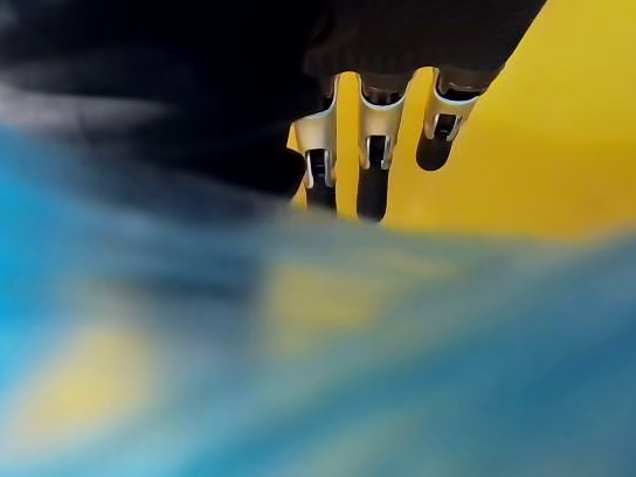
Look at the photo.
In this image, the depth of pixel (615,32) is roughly 12.0 centimetres.
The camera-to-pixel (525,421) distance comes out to 7.0 centimetres.
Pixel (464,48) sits 8.3 centimetres from the camera.
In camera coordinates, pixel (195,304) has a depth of 6.3 centimetres.
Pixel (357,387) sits 6.8 centimetres from the camera.
